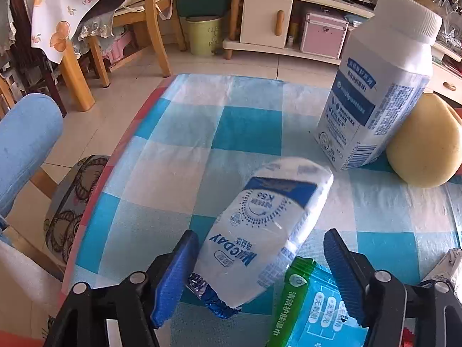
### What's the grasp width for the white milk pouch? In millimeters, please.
45 mm

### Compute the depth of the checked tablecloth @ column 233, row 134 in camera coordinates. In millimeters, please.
175 mm

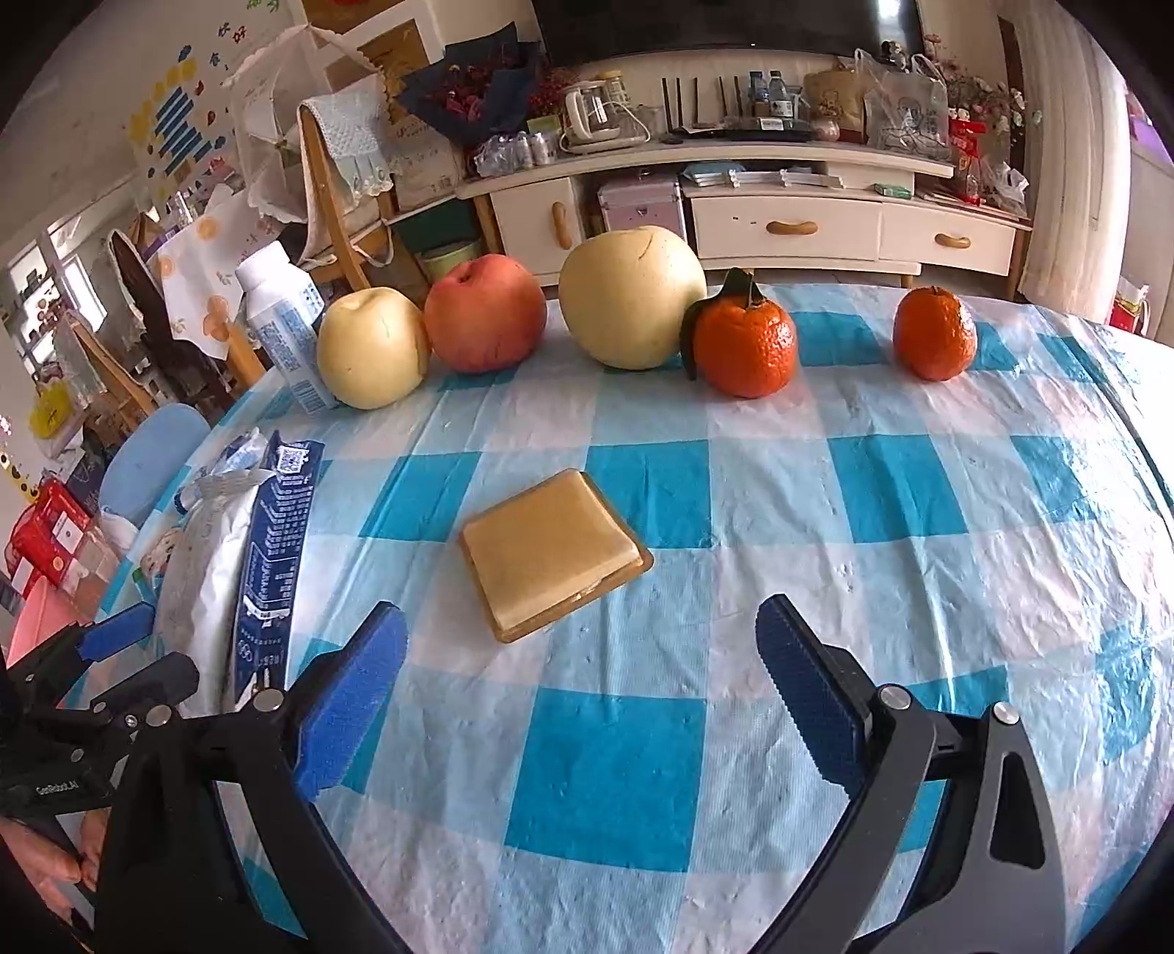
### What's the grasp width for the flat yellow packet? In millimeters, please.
59 mm

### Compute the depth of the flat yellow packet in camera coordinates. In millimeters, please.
157 mm

